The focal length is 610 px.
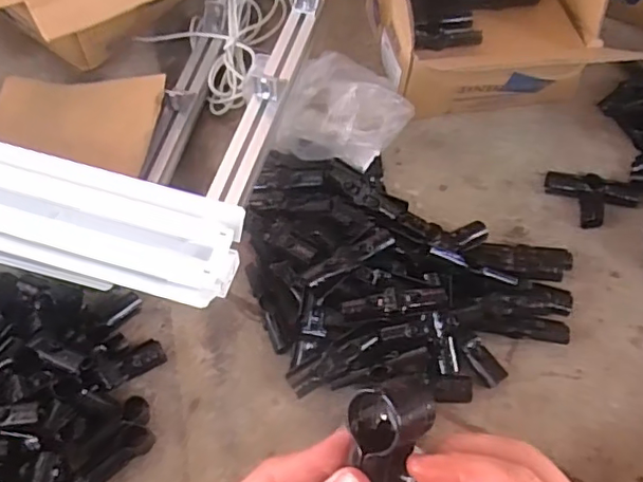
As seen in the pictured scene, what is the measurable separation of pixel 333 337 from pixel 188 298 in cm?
21.6

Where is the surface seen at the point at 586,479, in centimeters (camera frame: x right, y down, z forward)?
(30.7, 27.6, 70.2)

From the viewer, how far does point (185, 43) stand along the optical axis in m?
1.110

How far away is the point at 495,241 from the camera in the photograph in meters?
0.916

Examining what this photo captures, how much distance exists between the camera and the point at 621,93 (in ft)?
3.589

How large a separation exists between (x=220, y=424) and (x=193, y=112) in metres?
0.496

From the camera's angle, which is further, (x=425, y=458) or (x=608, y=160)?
(x=608, y=160)

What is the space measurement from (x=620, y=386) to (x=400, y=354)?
0.305 metres

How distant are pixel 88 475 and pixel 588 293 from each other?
27.53 inches

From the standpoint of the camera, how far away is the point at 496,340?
2.729 feet

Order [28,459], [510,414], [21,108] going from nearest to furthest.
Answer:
[28,459]
[510,414]
[21,108]

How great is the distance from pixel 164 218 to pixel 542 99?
744 millimetres

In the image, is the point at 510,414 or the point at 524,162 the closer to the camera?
the point at 510,414

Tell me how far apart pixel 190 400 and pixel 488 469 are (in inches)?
22.57

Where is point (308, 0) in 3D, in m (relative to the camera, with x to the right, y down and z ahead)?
(-0.021, -0.376, 0.945)

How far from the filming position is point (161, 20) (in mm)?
1158

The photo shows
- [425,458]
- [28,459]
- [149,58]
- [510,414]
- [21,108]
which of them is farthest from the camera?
[149,58]

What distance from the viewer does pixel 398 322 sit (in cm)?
76.7

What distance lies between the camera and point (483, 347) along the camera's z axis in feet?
2.614

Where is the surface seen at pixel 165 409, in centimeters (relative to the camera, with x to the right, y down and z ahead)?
(-19.6, 21.2, 75.9)

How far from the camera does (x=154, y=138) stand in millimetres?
921

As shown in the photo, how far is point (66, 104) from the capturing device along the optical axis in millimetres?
971

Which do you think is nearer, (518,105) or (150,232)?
(150,232)
